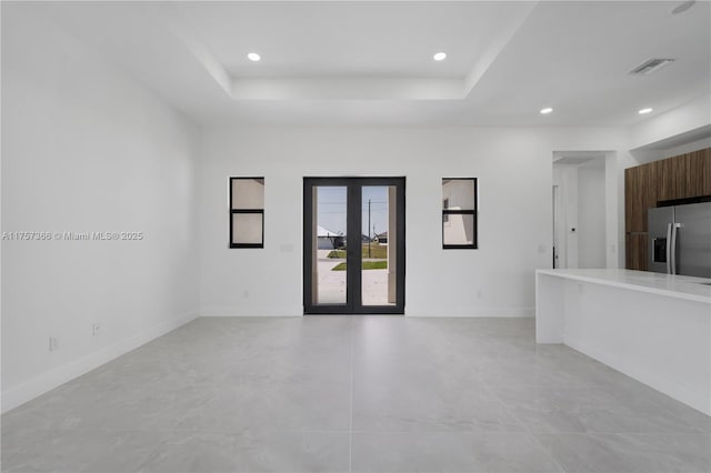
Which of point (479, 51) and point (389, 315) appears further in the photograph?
point (389, 315)

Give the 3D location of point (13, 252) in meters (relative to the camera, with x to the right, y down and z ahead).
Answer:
(-2.45, 0.12, 2.16)

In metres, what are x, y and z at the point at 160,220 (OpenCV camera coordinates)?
(-2.46, -0.20, 3.80)

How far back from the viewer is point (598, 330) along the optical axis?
9.84 ft

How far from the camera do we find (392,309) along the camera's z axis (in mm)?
4840

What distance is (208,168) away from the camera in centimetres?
482

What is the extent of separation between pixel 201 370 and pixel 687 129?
6.47 meters

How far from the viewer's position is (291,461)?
5.23ft

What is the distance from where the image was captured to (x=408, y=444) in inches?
67.7

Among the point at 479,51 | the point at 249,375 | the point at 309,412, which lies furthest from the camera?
the point at 479,51

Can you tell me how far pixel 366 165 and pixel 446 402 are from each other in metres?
3.54

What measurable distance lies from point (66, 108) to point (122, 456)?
272 cm

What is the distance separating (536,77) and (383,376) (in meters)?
3.50

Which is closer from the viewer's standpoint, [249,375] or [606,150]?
[249,375]

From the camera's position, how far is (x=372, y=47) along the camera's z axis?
318 cm

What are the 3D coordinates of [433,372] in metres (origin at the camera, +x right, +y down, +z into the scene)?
(0.70, 1.21, 2.69)

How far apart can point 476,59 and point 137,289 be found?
4607mm

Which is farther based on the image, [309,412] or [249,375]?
[249,375]

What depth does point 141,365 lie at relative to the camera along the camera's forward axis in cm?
285

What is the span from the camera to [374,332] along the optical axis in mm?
3910

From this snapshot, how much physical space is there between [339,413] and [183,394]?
1.23m

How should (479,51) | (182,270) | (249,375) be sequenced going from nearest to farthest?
(249,375), (479,51), (182,270)

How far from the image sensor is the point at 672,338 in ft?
7.51
